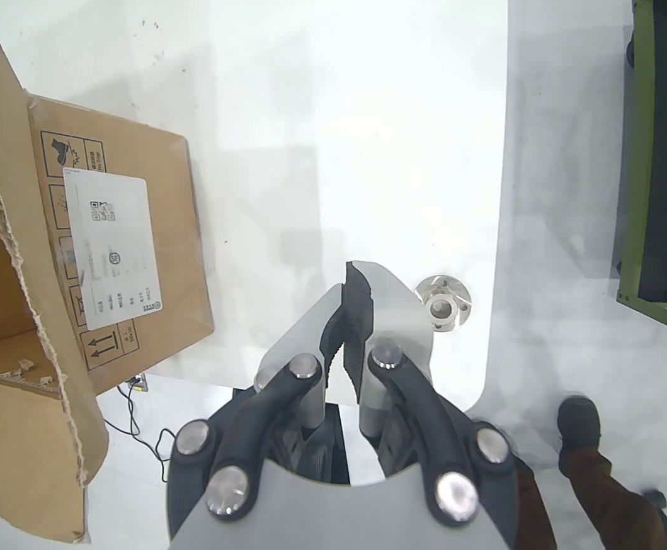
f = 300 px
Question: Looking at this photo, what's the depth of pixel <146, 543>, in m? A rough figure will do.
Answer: 1.60

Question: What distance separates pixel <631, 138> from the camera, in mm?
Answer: 667

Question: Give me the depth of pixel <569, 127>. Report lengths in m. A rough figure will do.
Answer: 0.71

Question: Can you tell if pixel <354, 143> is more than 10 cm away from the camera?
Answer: yes

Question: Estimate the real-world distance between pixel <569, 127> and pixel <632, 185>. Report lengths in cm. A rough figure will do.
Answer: 22

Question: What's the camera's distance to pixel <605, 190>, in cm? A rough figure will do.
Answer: 71

